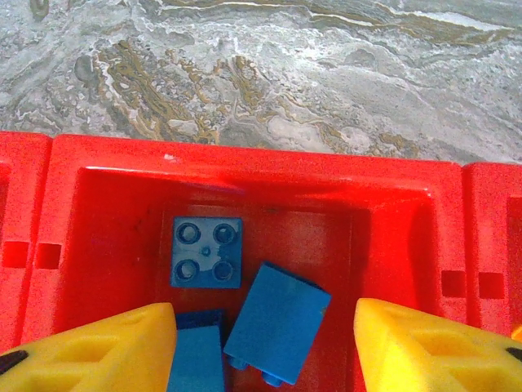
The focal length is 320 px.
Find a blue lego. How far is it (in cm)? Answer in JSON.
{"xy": [276, 327], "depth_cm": 12.7}
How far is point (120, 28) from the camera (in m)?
0.180
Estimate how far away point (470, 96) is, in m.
0.177
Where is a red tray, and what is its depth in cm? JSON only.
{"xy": [364, 226], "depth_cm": 14.5}
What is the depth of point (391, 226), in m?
0.118
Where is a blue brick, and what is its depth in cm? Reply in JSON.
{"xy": [196, 371], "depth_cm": 12.5}
